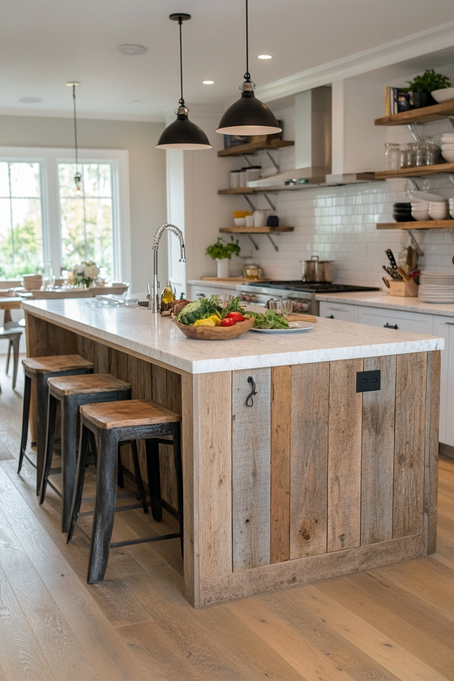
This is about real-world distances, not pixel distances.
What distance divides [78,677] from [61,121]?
7.01 m

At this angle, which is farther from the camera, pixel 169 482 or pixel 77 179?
pixel 77 179

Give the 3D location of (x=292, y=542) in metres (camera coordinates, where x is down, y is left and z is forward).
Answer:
(0.76, -0.24, 2.69)

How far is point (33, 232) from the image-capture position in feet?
27.0

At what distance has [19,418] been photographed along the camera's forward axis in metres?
5.34

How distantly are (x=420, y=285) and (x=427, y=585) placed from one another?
8.24 ft

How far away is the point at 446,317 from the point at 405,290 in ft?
3.03

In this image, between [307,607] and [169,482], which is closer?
[307,607]

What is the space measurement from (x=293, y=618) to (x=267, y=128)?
2.34 meters

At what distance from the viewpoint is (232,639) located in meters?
2.33

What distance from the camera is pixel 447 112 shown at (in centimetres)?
458

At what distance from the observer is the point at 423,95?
4777mm

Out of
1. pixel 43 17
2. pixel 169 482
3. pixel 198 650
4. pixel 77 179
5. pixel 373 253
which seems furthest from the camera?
pixel 77 179

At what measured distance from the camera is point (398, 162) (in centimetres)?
514

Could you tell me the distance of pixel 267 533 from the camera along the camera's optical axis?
264cm

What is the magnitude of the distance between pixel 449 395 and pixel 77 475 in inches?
92.0

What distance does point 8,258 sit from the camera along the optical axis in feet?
26.7

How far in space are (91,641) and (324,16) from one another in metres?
3.68

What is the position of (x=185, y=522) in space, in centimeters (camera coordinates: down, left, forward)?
(65, 15, 257)

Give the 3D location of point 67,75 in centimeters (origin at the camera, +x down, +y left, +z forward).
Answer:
(-221, 133, 599)

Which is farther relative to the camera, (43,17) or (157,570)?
(43,17)

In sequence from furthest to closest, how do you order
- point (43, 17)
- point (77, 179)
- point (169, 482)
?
point (77, 179) > point (43, 17) > point (169, 482)

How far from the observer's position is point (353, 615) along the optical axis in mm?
2486
